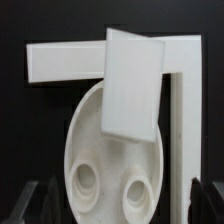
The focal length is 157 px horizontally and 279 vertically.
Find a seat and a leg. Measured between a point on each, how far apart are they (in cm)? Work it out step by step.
Seat: at (180, 60), depth: about 15.7 cm
Leg: at (132, 85), depth: about 9.6 cm
Offset across the image: about 5.8 cm
Depth offset = 15.7 - 9.6 = 6.1 cm
Straight-line distance = sqrt(offset across the image^2 + depth offset^2) = sqrt(5.8^2 + 6.1^2) = 8.4 cm
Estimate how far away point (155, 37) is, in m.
0.18
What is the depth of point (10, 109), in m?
0.18
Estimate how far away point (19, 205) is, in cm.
6.9
